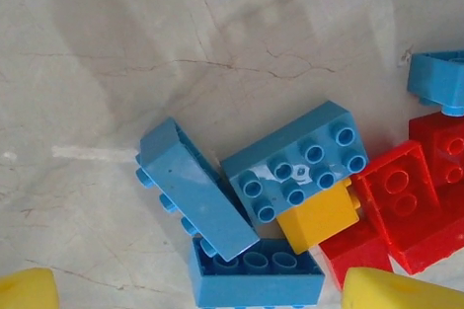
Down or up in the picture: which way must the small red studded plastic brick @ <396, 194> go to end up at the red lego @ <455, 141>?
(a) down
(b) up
b
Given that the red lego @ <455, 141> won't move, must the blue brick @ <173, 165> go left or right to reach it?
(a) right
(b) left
a
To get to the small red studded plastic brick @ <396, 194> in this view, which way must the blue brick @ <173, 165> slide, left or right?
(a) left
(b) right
b
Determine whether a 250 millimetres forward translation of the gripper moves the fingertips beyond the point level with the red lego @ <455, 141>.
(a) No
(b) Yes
b
